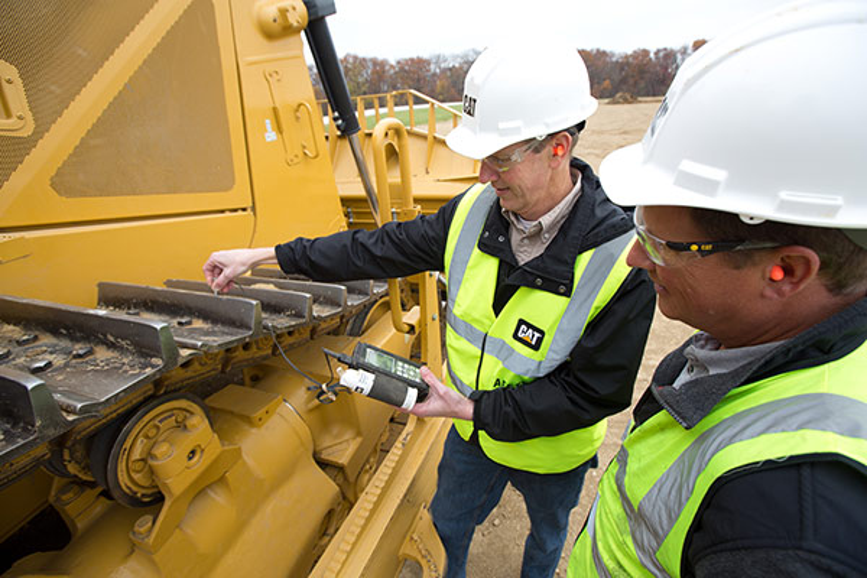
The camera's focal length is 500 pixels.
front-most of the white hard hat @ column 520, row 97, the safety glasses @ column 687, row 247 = The safety glasses.
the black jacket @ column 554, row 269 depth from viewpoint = 32.0 inches.
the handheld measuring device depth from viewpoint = 34.3 inches.
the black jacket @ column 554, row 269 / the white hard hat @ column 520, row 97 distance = 11.6 inches.
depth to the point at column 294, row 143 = 49.9 inches.
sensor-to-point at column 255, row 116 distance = 45.0 inches.
